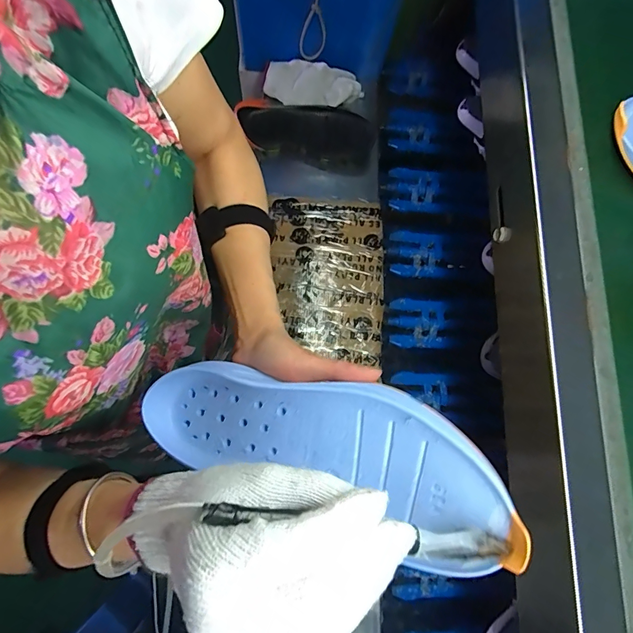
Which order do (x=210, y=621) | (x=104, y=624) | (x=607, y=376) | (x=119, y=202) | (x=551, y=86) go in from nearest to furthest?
(x=210, y=621), (x=119, y=202), (x=607, y=376), (x=551, y=86), (x=104, y=624)

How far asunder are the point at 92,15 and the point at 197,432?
10.91 inches

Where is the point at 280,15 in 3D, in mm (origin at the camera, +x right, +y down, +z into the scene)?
(-66, -542, 707)

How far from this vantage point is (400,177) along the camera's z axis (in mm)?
805

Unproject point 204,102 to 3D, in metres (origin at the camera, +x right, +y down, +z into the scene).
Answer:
(-0.096, -0.185, 0.339)

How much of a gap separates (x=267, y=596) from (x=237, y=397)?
160 mm

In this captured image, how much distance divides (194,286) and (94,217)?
108 millimetres

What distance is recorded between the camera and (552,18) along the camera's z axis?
15.72 inches

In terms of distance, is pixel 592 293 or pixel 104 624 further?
pixel 104 624

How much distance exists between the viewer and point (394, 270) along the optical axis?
0.77m

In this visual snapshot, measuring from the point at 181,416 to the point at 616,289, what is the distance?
1.326 feet

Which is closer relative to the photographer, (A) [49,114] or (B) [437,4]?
(A) [49,114]

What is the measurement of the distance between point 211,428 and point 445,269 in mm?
580

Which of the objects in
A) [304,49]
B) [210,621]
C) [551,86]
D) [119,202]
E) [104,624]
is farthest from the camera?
[104,624]

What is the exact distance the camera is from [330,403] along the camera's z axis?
0.931 ft

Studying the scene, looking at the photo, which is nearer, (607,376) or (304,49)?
(607,376)

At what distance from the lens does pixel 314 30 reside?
27.72 inches

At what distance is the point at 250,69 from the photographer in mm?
800

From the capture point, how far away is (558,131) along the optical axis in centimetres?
37.7

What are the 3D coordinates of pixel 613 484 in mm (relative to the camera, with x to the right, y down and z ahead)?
(229, 130, 303)

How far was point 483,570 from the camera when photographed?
0.22 metres

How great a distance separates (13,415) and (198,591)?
13.7 centimetres

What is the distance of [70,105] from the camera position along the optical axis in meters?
0.18
